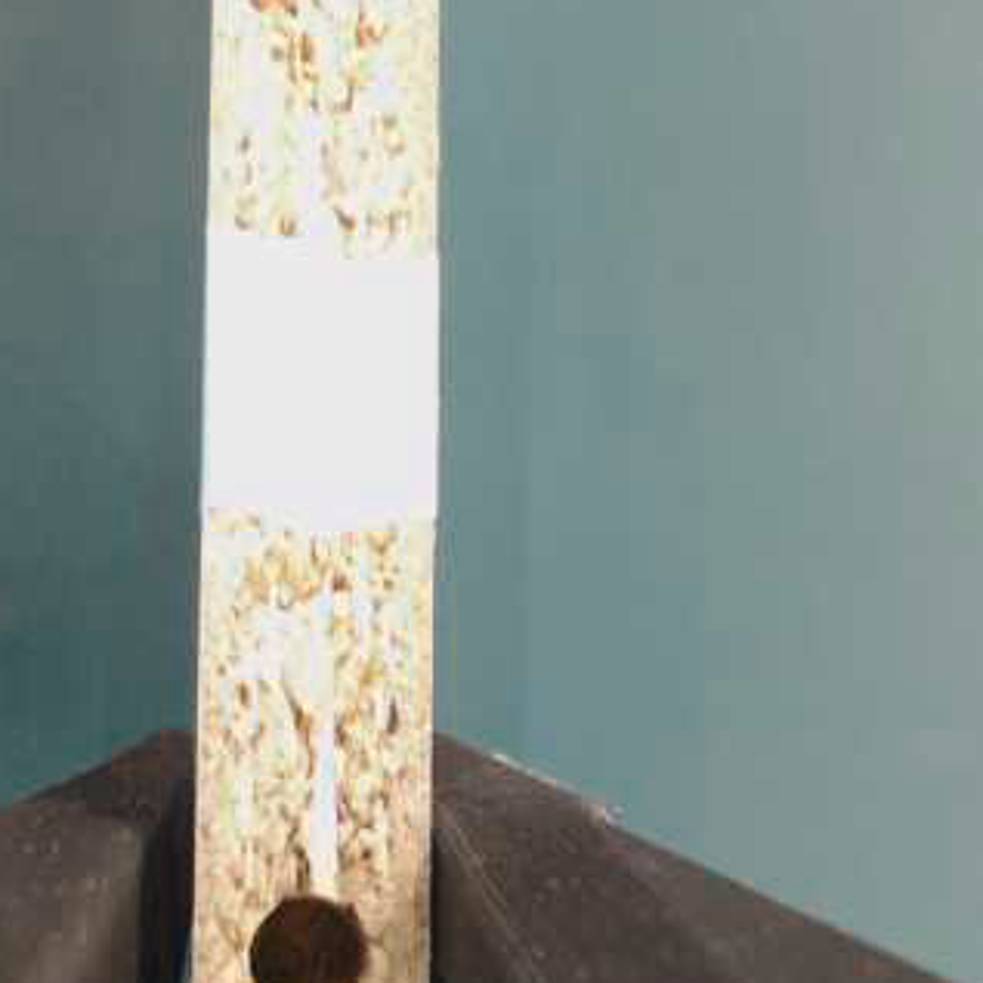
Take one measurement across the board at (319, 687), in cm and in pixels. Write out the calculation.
True span ≈ 1.7 cm
Edge pixels: (196, 687), (431, 687)
Span in the image = 431 - 196 = 235 px
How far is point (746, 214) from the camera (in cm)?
16.3
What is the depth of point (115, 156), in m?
0.162
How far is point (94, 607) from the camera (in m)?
0.160
